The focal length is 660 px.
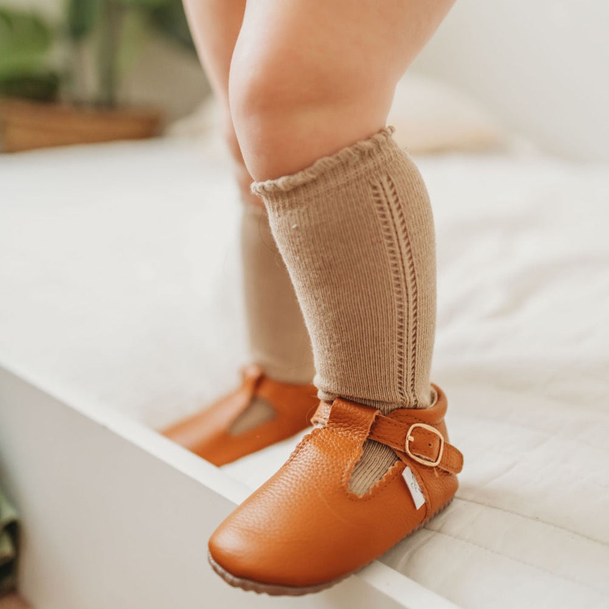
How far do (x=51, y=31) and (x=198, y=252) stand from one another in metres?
1.44

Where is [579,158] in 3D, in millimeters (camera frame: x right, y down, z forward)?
(817, -435, 1947)

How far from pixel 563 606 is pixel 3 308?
77cm

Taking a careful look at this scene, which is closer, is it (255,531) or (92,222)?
(255,531)

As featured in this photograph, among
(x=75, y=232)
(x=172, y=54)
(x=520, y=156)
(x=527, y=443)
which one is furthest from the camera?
(x=172, y=54)

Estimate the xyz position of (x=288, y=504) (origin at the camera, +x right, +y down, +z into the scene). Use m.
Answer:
(-0.01, 0.13, 0.41)

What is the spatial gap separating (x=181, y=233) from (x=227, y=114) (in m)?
0.51

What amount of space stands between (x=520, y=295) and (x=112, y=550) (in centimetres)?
57

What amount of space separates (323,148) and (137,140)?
6.12 feet

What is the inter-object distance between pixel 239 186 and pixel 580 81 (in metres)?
1.52

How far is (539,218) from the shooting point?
106 cm

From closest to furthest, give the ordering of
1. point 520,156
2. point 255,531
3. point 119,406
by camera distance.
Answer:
point 255,531
point 119,406
point 520,156

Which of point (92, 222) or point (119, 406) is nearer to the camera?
point (119, 406)

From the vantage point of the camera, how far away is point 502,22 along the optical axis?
6.39 feet

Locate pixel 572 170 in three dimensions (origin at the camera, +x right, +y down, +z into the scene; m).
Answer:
(0.58, -0.29, 1.42)

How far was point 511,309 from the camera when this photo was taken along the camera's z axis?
827 millimetres

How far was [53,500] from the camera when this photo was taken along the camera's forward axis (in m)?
0.69

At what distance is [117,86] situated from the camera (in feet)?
7.70

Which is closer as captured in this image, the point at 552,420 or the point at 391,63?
the point at 391,63

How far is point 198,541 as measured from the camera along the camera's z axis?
1.70 ft

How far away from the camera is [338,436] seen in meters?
0.45

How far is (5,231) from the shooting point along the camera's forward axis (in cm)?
113

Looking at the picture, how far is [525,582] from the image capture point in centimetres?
41
